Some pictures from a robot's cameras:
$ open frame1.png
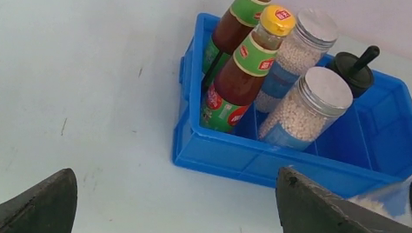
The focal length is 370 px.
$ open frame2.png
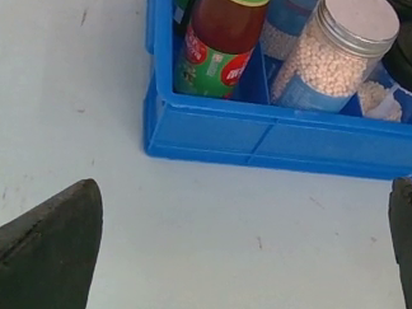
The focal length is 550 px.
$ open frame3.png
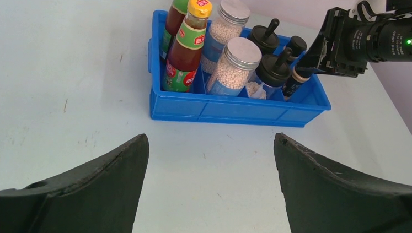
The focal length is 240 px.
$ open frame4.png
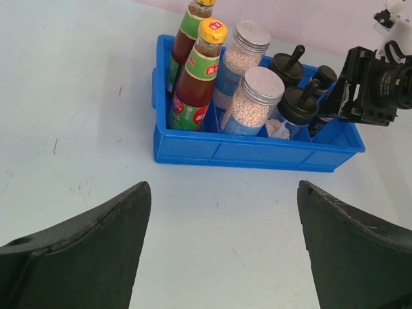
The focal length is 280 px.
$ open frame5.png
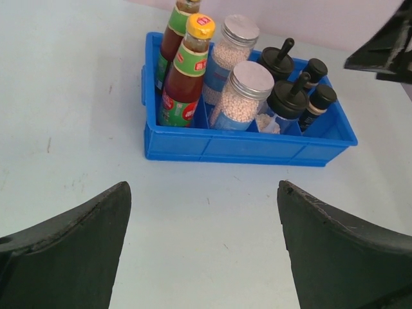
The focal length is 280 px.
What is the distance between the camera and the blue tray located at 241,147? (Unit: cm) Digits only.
42.2

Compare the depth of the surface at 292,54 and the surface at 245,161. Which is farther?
surface at 292,54

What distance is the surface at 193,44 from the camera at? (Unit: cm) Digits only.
32.1

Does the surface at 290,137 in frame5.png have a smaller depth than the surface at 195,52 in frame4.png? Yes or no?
No.

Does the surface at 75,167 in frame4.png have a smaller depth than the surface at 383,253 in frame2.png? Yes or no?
Yes.

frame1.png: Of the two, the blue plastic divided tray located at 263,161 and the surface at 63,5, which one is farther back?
surface at 63,5

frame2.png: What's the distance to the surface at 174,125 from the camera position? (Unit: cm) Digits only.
40.0

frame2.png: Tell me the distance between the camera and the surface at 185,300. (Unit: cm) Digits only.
39.0

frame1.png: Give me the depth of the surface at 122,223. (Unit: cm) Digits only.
38.7

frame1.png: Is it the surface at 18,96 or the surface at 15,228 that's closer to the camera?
surface at 15,228

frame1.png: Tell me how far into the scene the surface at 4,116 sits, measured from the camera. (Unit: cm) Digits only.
40.3

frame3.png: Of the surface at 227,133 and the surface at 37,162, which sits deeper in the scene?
surface at 227,133

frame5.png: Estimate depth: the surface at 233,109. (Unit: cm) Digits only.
37.0

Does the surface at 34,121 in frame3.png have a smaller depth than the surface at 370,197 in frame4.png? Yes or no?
Yes.

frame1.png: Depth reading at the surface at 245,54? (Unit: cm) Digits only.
38.7

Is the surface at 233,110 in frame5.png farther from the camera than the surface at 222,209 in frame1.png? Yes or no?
No.

